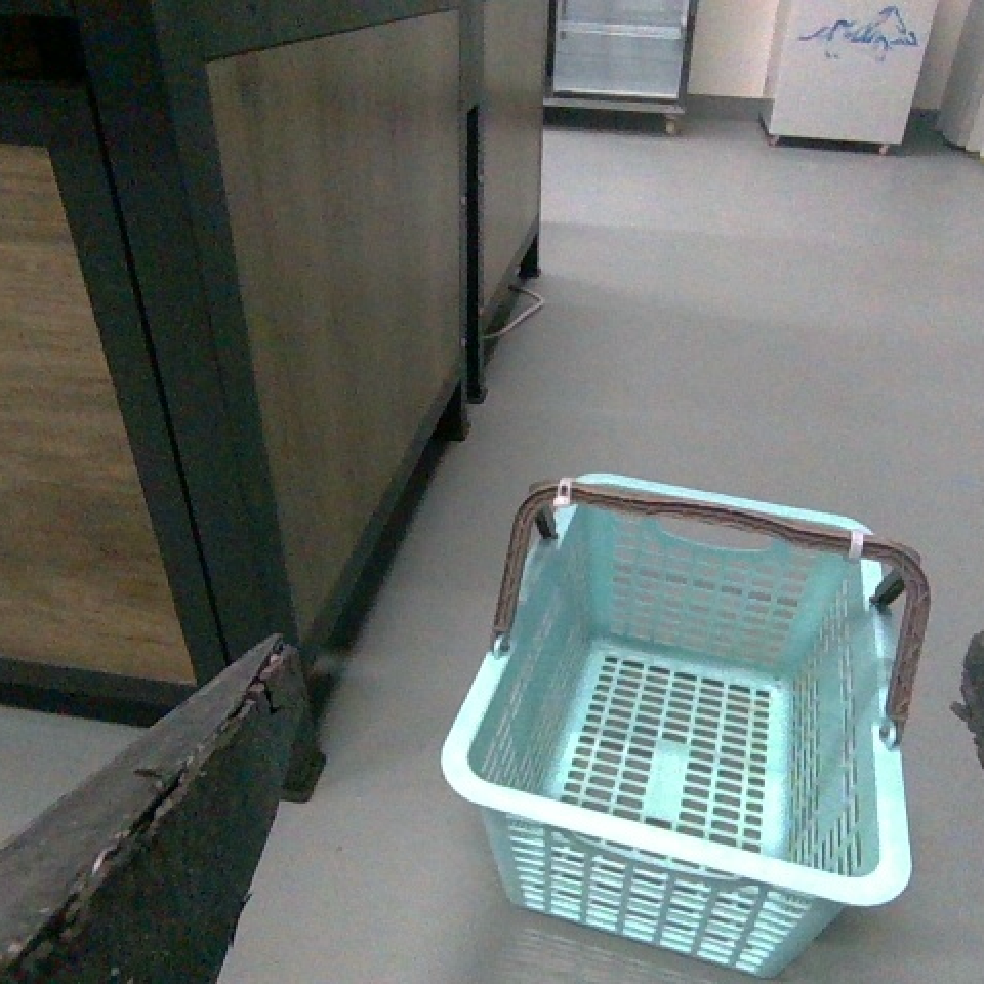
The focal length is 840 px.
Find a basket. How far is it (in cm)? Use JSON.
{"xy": [673, 743], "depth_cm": 79.2}
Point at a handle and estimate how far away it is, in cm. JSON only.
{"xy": [855, 544], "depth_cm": 58.3}
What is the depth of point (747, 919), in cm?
55.0
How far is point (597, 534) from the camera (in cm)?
81.7
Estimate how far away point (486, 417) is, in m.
1.413
